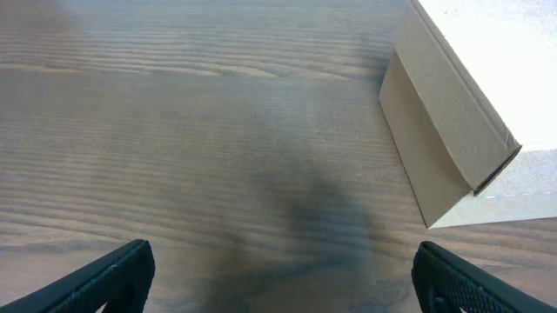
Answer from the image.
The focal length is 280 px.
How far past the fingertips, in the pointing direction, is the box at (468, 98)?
7.0 cm

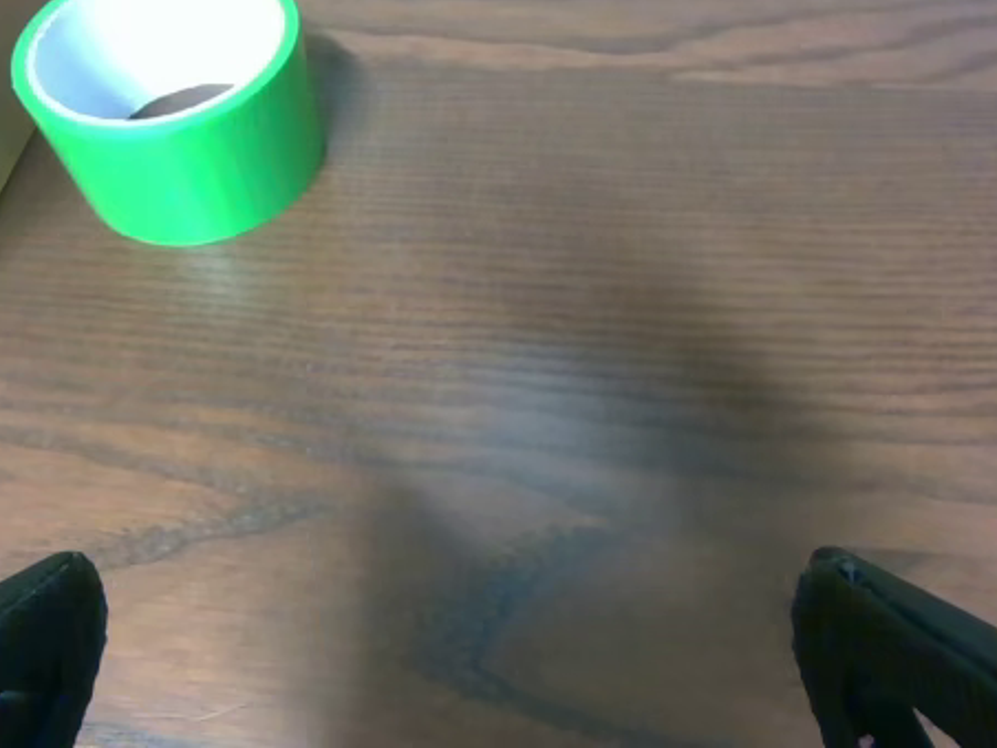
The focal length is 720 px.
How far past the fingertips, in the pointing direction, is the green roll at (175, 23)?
21.0 cm

